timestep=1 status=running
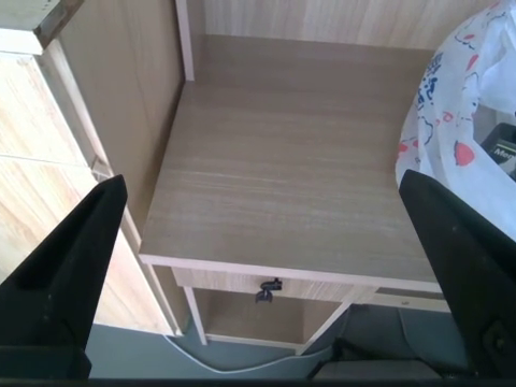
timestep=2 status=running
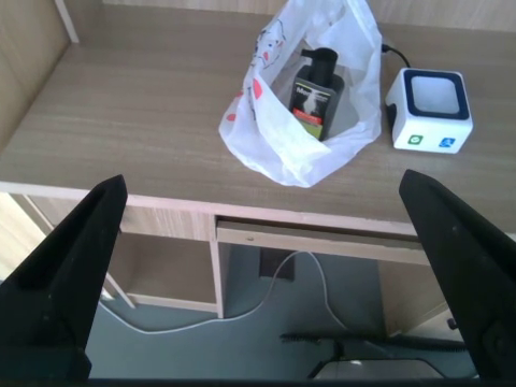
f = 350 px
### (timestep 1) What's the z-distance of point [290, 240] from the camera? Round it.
0.44 m

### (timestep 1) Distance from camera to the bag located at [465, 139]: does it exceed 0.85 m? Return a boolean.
False

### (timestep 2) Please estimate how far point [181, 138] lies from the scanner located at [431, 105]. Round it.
0.35 m

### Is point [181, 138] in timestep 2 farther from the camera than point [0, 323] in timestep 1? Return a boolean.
True

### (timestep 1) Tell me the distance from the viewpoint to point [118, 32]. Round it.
0.35 m

